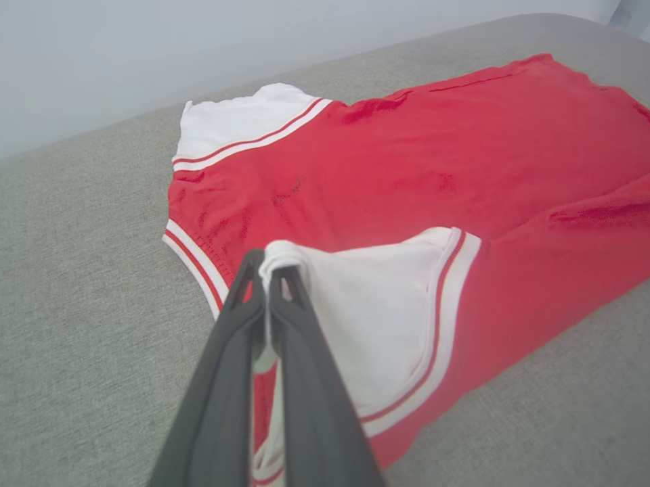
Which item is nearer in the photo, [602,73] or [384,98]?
[384,98]

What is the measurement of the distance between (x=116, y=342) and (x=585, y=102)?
1.534ft

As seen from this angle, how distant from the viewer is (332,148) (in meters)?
0.29

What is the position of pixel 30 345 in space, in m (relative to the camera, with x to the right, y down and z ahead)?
(-0.183, 0.065, 0.184)

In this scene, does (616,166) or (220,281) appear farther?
(616,166)

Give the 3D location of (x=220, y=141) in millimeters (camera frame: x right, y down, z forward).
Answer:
(-96, -95, 294)

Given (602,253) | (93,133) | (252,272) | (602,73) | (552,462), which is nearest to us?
(252,272)

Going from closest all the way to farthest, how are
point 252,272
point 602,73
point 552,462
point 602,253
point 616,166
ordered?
point 252,272 < point 552,462 < point 602,253 < point 616,166 < point 602,73

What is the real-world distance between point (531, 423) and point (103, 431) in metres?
0.23

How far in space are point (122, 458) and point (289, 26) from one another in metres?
0.59

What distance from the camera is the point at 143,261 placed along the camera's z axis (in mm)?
222

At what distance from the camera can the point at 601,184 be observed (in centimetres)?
28.0

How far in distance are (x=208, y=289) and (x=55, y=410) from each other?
0.11 meters

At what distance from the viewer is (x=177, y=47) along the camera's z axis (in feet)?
1.50

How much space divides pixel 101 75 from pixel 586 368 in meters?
0.62

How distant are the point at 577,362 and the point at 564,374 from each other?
0.01 metres

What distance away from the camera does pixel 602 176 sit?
0.28 m

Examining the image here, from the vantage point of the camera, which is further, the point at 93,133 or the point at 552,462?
the point at 93,133

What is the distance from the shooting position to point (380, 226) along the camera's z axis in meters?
0.24

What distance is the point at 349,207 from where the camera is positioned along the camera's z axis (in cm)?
25.5

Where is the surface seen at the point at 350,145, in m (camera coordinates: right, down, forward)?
(0.023, -0.088, 0.297)

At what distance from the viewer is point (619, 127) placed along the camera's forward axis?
12.87 inches

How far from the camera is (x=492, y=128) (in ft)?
1.03
